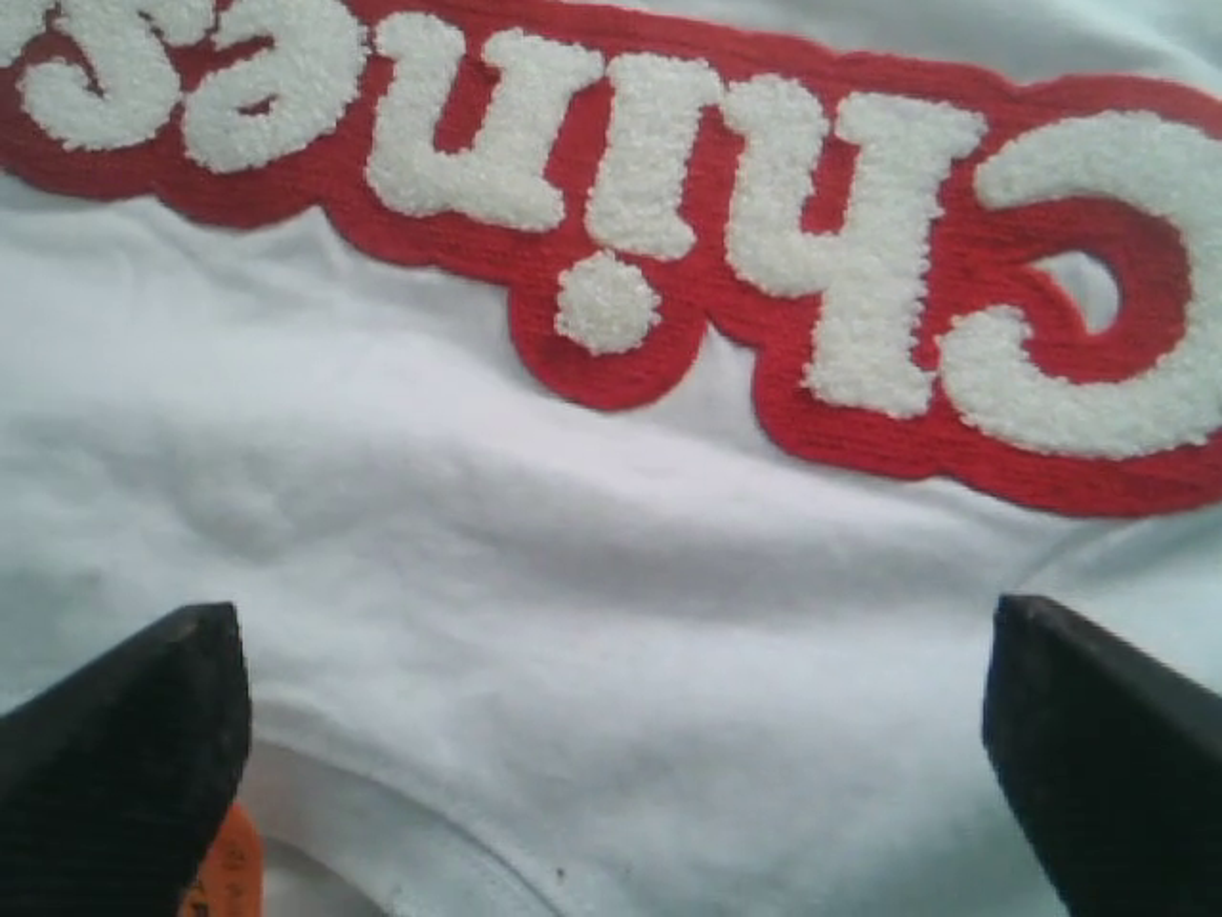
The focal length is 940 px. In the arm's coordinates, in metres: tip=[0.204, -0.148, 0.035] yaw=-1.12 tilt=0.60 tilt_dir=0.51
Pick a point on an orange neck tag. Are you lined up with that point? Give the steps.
Orange neck tag: pixel (228, 868)
Spot straight below the gripper: (627, 661)
Offset right in the image: about -0.061 m
Offset up in the image: about -0.029 m
Image right, in the arm's axes = (cos(yaw), sin(yaw)) = (cos(-1.12), sin(-1.12)) = (0.436, -0.900)
Image up, in the arm's axes = (-sin(yaw), cos(yaw)) = (0.900, 0.436)
Move = offset right * image right + offset up * image up = -0.061 * (0.436, -0.900) + (-0.029) * (0.900, 0.436) = (-0.053, 0.042) m
New position = tip + move = (0.204, -0.148) + (-0.053, 0.042) = (0.151, -0.106) m
Distance to move = sqrt((-0.053)^2 + 0.042^2) = 0.068 m
Lined up (within 0.02 m)? 0.068 >= 0.02, so no
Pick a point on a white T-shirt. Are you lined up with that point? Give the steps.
White T-shirt: pixel (571, 554)
Spot straight below the gripper: (627, 661)
Offset right in the image: about -0.010 m
Offset up in the image: about 0.018 m
Image right, in the arm's axes = (cos(yaw), sin(yaw)) = (cos(-1.12), sin(-1.12)) = (0.436, -0.900)
Image up, in the arm's axes = (-sin(yaw), cos(yaw)) = (0.900, 0.436)
Move = offset right * image right + offset up * image up = -0.010 * (0.436, -0.900) + 0.018 * (0.900, 0.436) = (0.012, 0.017) m
New position = tip + move = (0.204, -0.148) + (0.012, 0.017) = (0.216, -0.131) m
Distance to move = sqrt(0.012^2 + 0.017^2) = 0.021 m
Lined up (within 0.02 m)? 0.021 >= 0.02, so no
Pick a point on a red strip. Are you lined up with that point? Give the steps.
Red strip: pixel (673, 316)
Spot straight below the gripper: (627, 661)
Offset right in the image: about 0.009 m
Offset up in the image: about 0.065 m
Image right, in the arm's axes = (cos(yaw), sin(yaw)) = (cos(-1.12), sin(-1.12)) = (0.436, -0.900)
Image up, in the arm's axes = (-sin(yaw), cos(yaw)) = (0.900, 0.436)
Move = offset right * image right + offset up * image up = 0.009 * (0.436, -0.900) + 0.065 * (0.900, 0.436) = (0.062, 0.020) m
New position = tip + move = (0.204, -0.148) + (0.062, 0.020) = (0.266, -0.128) m
Distance to move = sqrt(0.062^2 + 0.020^2) = 0.065 m
Lined up (within 0.02 m)? 0.065 >= 0.02, so no
